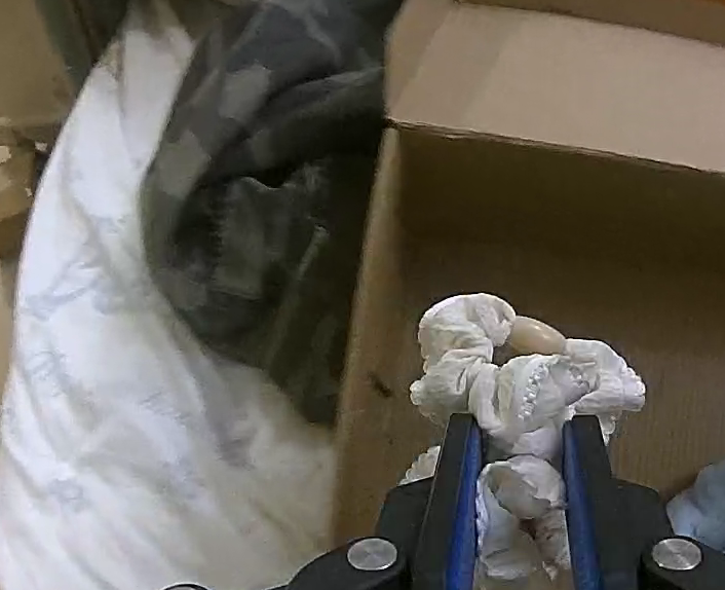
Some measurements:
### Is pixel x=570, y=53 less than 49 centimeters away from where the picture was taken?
yes

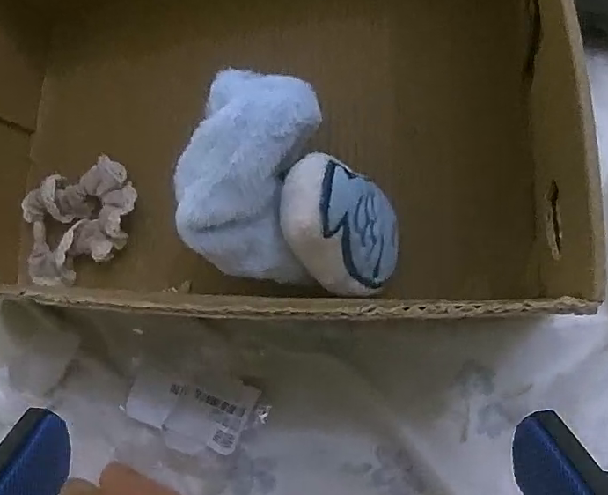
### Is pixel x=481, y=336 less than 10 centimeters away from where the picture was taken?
no

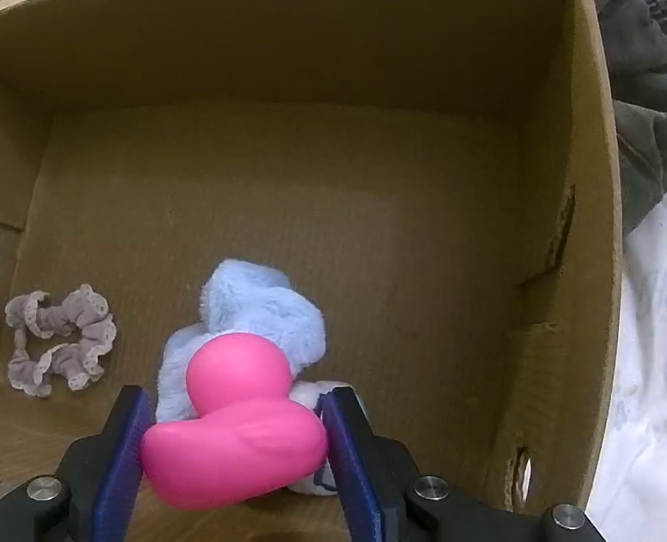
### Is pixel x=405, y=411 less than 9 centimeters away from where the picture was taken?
no

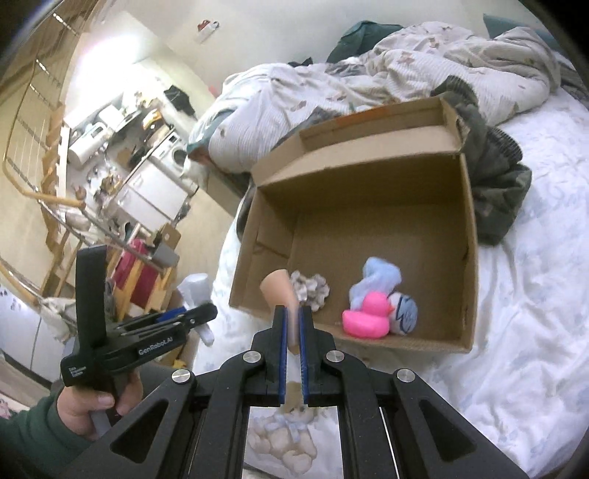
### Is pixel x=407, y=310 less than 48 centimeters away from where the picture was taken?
yes

